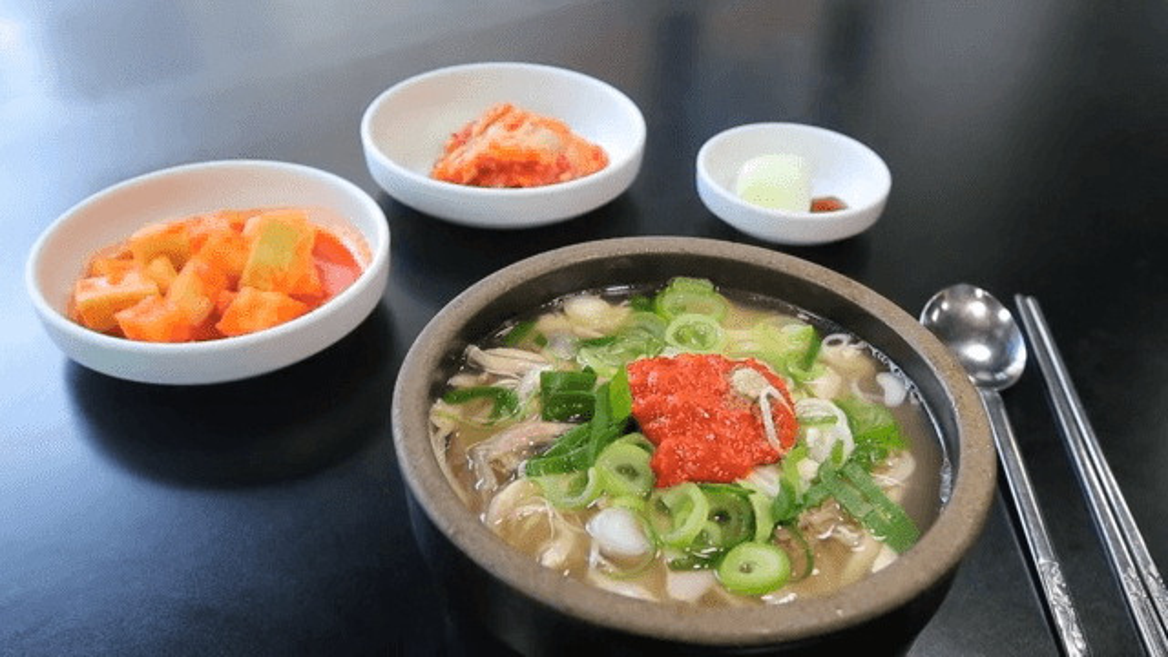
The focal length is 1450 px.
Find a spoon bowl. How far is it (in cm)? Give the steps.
Position in the image: (979, 334)
Endpoints: (940, 291), (1017, 380)
Size in pixels = sqrt((1017 - 940)**2 + (380 - 291)**2) = 118 px
Actual size ~ 4.1 cm
Depth = focal length * actual size / size in pixels = 1450 * 4.1 / 118 = 50.4 cm
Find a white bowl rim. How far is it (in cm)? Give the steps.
Position in the image: (225, 342)
Endpoints: (28, 291), (385, 239)
Size in pixels = sqrt((385 - 28)**2 + (291 - 239)**2) = 361 px
Actual size ~ 11.4 cm
Depth = focal length * actual size / size in pixels = 1450 * 11.4 / 361 = 45.8 cm
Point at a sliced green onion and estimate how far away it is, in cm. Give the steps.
Position in the image: (886, 508)
Endpoints: (849, 464), (911, 546)
Size in pixels = sqrt((911 - 849)**2 + (546 - 464)**2) = 103 px
Actual size ~ 2.7 cm
Depth = focal length * actual size / size in pixels = 1450 * 2.7 / 103 = 38.0 cm
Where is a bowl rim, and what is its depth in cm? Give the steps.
Position in the image: (667, 615)
Endpoints: (393, 424), (984, 517)
Size in pixels = sqrt((984 - 393)**2 + (517 - 424)**2) = 598 px
Actual size ~ 14.3 cm
Depth = focal length * actual size / size in pixels = 1450 * 14.3 / 598 = 34.7 cm
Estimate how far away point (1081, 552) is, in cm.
44.1
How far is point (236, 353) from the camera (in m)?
0.452
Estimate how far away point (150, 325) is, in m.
0.465
